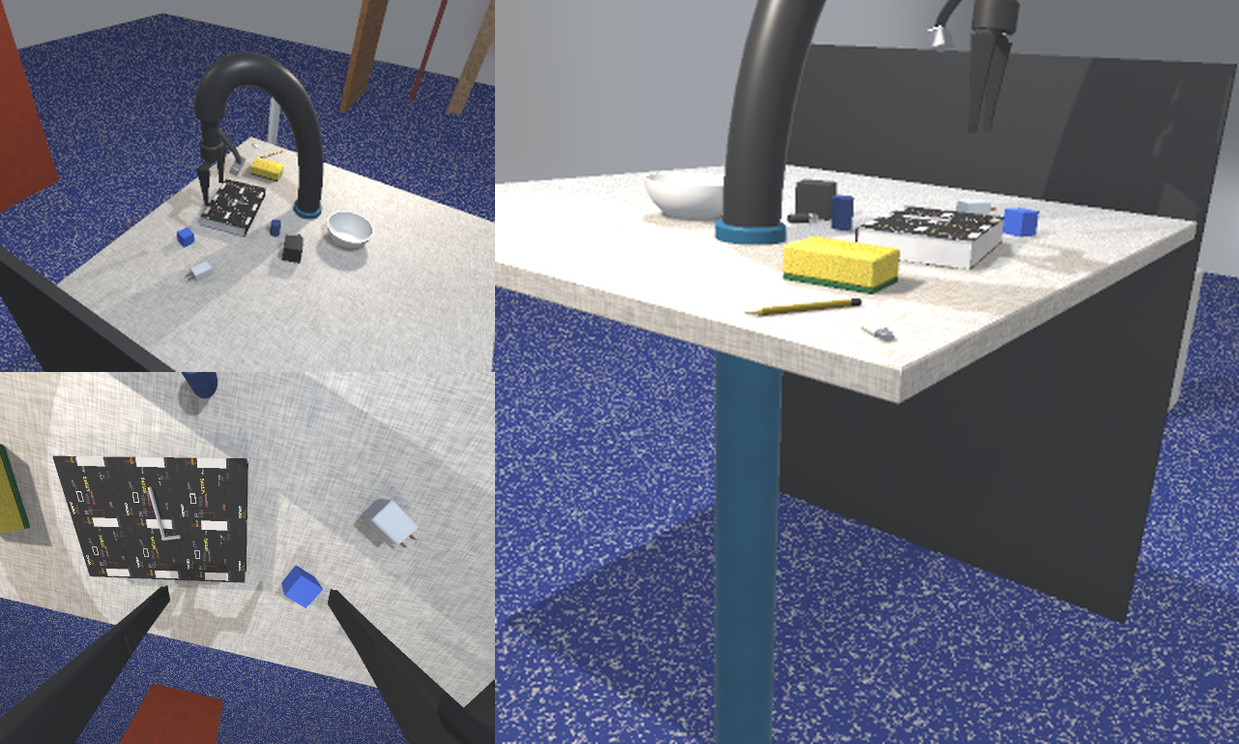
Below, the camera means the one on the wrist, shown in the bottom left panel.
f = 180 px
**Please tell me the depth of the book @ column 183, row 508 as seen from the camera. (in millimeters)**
Roughly 205 millimeters from the viewpoint.

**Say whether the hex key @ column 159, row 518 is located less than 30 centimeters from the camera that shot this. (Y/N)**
Y.

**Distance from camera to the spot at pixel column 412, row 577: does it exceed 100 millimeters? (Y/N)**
Y.

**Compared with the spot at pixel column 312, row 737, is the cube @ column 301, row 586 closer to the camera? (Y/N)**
Y.

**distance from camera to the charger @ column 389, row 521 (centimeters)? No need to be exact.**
Its depth is about 20 centimeters.

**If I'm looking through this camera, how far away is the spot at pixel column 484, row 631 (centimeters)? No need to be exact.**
It's about 28 centimeters away.

